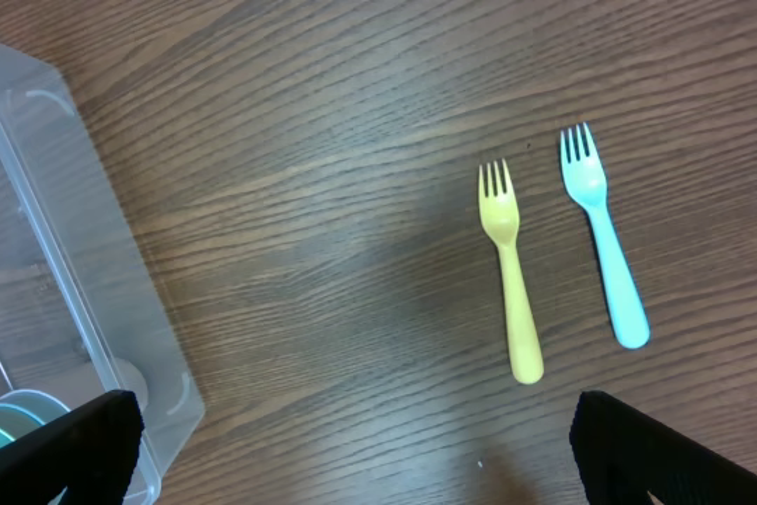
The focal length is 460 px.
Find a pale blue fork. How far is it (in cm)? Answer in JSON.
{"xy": [582, 166], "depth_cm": 29.7}
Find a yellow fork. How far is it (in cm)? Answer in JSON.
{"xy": [498, 205], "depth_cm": 30.9}
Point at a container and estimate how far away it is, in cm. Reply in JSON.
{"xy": [34, 307], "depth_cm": 37.1}
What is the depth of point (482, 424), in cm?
34.1
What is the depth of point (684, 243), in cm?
30.4
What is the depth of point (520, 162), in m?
0.310
